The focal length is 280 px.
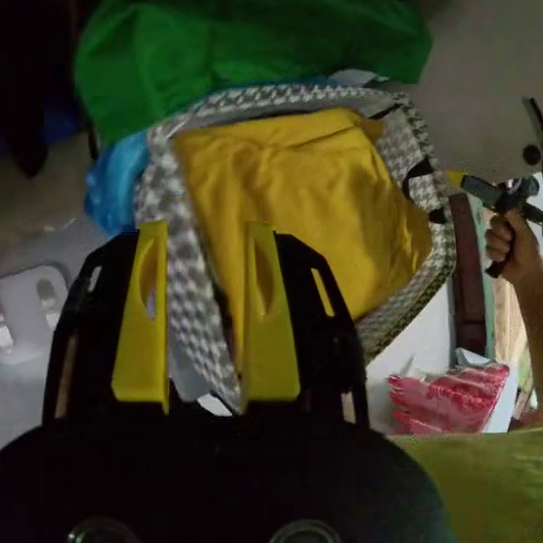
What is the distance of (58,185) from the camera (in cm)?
51.3

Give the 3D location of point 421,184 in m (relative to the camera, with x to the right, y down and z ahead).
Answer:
(0.275, -0.143, 0.453)

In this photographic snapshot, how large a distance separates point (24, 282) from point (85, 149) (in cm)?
47.2

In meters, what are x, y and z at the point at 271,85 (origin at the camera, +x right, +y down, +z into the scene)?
(0.009, -0.203, 0.265)

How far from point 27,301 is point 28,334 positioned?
0.352 ft

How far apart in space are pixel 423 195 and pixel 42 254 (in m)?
0.995

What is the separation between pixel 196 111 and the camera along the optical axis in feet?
0.707

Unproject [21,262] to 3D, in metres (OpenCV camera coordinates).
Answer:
(-0.760, 0.000, 0.619)

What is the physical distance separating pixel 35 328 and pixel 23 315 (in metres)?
0.056

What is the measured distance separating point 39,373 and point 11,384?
126 millimetres

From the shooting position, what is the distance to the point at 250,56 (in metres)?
0.245

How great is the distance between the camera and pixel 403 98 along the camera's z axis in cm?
40.6

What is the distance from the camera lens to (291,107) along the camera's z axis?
293 mm

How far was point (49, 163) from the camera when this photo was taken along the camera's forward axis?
493 mm

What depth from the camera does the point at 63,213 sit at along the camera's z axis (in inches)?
20.93

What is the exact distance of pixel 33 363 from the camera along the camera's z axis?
0.647 metres

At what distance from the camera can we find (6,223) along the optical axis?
0.447 m
